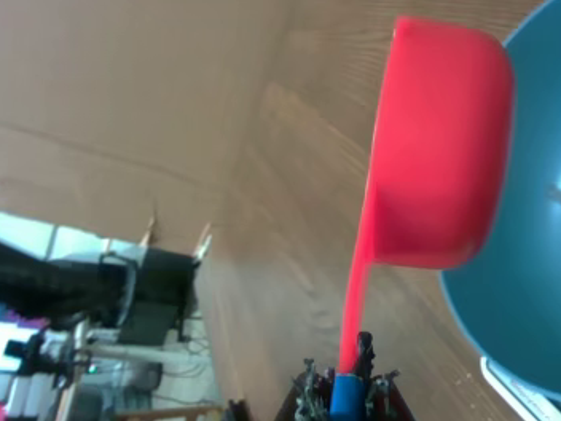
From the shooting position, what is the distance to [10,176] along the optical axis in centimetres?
91.7

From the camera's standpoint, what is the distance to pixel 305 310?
58.4 centimetres

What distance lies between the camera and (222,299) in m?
0.869

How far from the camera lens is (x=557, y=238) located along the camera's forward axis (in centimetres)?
24.6

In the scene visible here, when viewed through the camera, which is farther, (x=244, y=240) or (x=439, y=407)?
(x=244, y=240)

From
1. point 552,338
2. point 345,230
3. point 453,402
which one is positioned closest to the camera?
point 552,338

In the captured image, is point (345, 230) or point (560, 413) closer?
point (560, 413)

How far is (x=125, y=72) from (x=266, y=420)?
593 millimetres

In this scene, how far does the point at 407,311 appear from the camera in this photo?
0.413 meters

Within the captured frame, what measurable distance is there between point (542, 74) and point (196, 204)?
2.754 feet

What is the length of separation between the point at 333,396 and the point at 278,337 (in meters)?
0.569

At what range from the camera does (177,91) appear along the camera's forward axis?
3.023 ft

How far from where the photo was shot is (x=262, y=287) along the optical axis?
2.374 ft

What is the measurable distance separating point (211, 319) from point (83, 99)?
41.4 centimetres

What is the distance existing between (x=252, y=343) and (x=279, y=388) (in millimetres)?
117

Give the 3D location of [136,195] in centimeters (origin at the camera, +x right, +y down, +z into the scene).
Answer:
(-25.5, -2.7, 98.5)

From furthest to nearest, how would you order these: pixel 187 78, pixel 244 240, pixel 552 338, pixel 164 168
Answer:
pixel 164 168, pixel 187 78, pixel 244 240, pixel 552 338

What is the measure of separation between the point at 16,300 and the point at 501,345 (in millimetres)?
236

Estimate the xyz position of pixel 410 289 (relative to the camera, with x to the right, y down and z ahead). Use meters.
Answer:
(0.108, 0.065, 0.417)

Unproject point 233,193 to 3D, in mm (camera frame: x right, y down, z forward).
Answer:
(-80, -30, 962)

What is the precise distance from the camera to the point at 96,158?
93.9 centimetres

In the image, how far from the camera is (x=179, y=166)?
0.980 m

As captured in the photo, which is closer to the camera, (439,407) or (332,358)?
(439,407)
